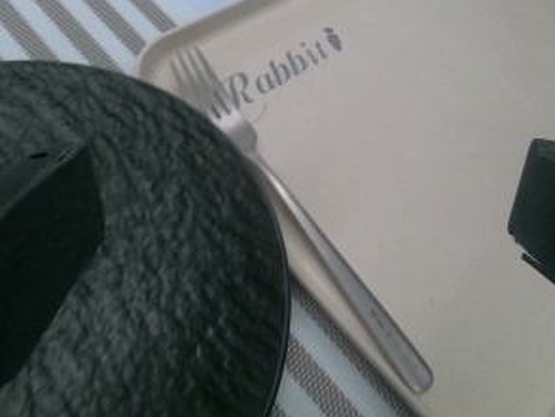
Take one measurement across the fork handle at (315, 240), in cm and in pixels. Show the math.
True size ~ 12.9 cm
Endpoints: (252, 155), (427, 389)
Apparent size = sqrt((427 - 252)**2 + (389 - 155)**2) = 292 px
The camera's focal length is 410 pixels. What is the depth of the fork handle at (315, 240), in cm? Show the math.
Distance = focal length * true size / apparent size = 410 * 12.9 / 292 = 18.1 cm
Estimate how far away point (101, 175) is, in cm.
17.5
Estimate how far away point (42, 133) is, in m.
0.178
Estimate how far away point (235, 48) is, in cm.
24.1
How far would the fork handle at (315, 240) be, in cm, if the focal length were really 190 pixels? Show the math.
Distance = focal length * true size / apparent size = 190 * 12.9 / 292 = 8.4 cm
